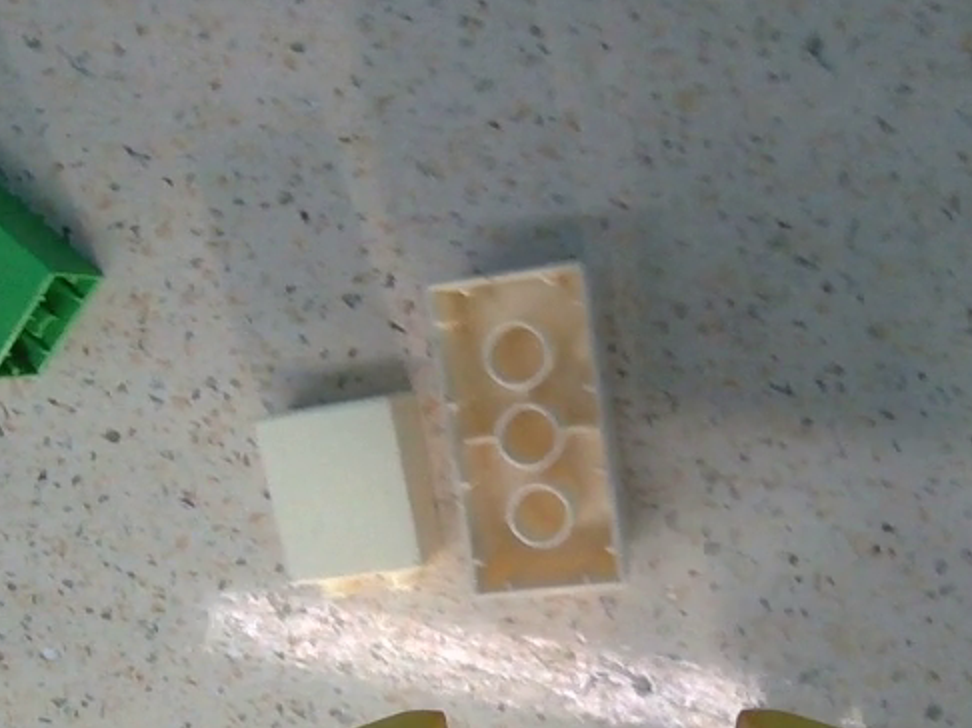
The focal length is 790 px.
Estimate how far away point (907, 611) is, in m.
0.17
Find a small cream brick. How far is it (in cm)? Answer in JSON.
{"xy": [347, 489], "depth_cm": 16.7}
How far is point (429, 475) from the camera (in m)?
0.18
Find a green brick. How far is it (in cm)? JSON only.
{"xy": [11, 273], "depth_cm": 16.9}
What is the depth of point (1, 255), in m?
0.17
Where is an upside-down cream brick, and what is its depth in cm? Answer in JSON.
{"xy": [523, 429], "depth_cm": 15.5}
